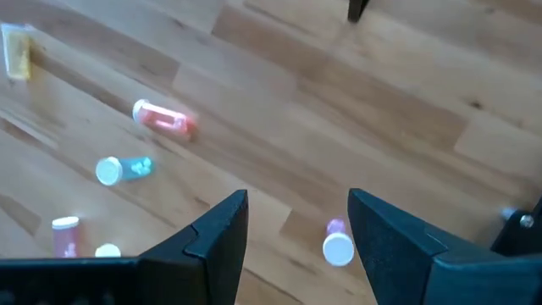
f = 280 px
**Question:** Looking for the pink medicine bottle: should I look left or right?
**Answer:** Left.

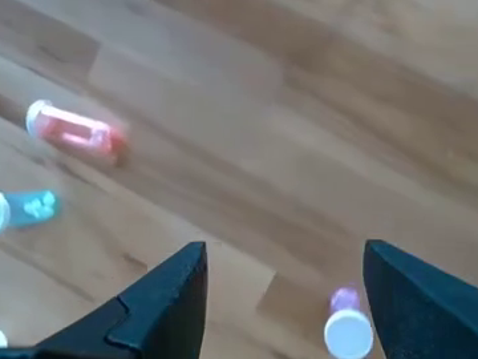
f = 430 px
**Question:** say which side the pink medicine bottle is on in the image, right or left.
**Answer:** Left.

